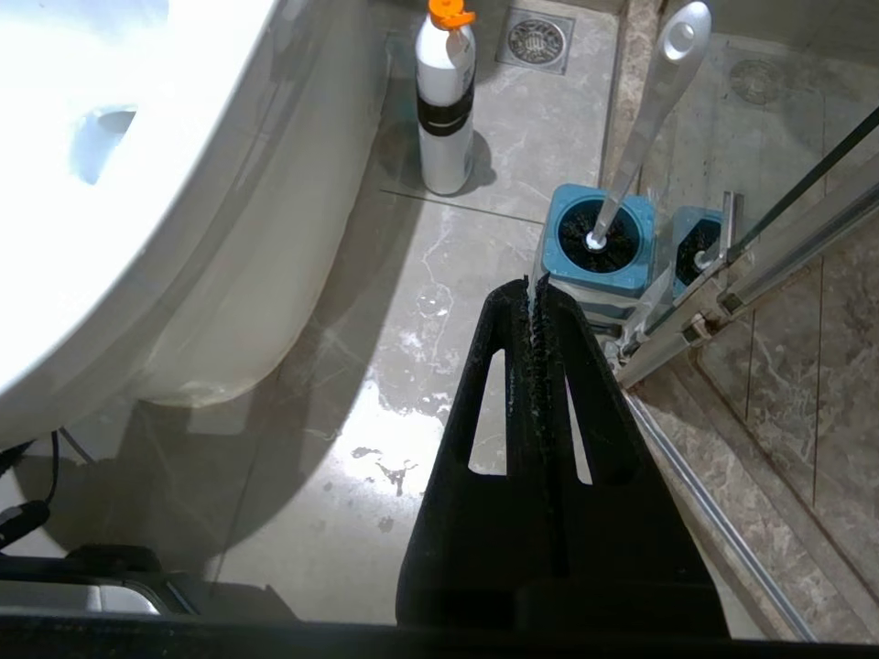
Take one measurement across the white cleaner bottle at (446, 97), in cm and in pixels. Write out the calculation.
Physical size ≈ 6.0 cm
Edge pixels: (416, 97), (474, 97)
Size in the image = 474 - 416 = 58 px
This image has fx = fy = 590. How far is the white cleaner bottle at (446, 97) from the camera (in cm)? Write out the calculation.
Distance = focal length * physical size / size in the image = 590 * 6.0 / 58 = 61.0 cm
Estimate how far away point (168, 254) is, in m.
0.324
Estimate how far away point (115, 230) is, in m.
0.297
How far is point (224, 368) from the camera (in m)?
0.603
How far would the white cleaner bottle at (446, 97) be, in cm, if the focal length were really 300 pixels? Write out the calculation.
Distance = focal length * physical size / size in the image = 300 * 6.0 / 58 = 31.0 cm
